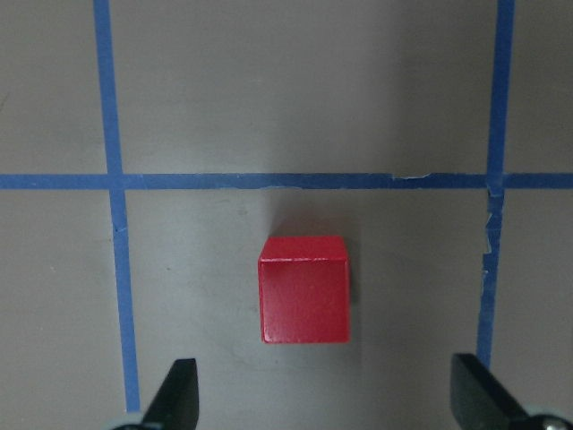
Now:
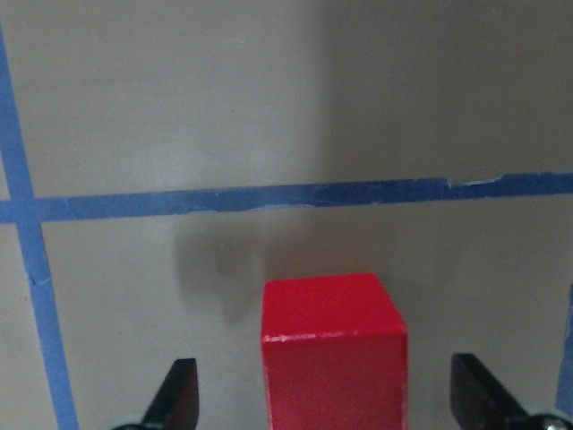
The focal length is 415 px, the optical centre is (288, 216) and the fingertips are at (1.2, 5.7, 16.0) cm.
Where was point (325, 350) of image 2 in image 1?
[297, 268]
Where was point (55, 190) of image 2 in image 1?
[135, 169]
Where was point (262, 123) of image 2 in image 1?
[270, 132]
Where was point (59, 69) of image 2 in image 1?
[146, 94]
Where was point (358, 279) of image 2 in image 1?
[328, 238]
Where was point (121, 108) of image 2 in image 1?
[181, 119]
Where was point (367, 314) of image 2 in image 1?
[327, 252]
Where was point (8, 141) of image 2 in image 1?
[110, 136]
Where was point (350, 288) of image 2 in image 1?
[321, 241]
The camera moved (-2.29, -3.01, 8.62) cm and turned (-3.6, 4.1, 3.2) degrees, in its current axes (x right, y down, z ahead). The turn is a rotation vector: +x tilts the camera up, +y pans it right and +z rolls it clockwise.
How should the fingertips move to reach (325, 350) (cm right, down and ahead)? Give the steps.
Same point in image 1: (297, 268)
Lens distortion: small
Without the rotation = (297, 268) rotated by (3.6, -4.1, -3.2) degrees = (269, 242)
Disparity in y = 242 - 350 = -108 px
Pixels from centre = 242 - 216 = 26 px
Depth = (focal length × move down - pixels from centre × move ahead) / disparity = (415 × (-3.01) - 26 × 8.62) / (-108) = (-1249.15 - 224.12) / (-108) = -1473.27 / (-108) = 13.6 cm
Right of the camera = (x - centre x) × depth / focal length = (325 - 288) × 13.6 / 415 = 1.2 cm
Down from the camera = (y - centre y) × depth / focal length = (350 - 216) × 13.6 / 415 = 4.4 cm
Offset = (right, down, depth) - fingertips = (1.2, 4.4, 13.6) - (1.2, 5.7, 16.0) = (0.0, -1.3, -2.4) cm
Between the fingers? maybe
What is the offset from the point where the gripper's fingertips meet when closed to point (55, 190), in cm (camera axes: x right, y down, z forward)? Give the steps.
Same point in image 1: (135, 169)
Lens distortion: small
Without the rotation = (135, 169) rotated by (3.6, -4.1, -3.2) degrees = (96, 150)
Disparity in x = 96 - 55 = 41 px
Pixels from centre = 96 - 288 = -192 px
Depth = (focal length × move right - pixels from centre × move ahead) / disparity = (415 × (-2.29) - (-192) × 8.62) / 41 = (-950.35 - (-1655.04)) / 41 = 704.69 / 41 = 17.2 cm
Right of the camera = (x - centre x) × depth / focal length = (55 - 288) × 17.2 / 415 = -9.7 cm
Down from the camera = (y - centre y) × depth / focal length = (190 - 216) × 17.2 / 415 = -1.1 cm
Offset = (right, down, depth) - fingertips = (-9.7, -1.1, 17.2) - (1.2, 5.7, 16.0) = (-10.9, -6.8, 1.2) cm
Between the fingers? no
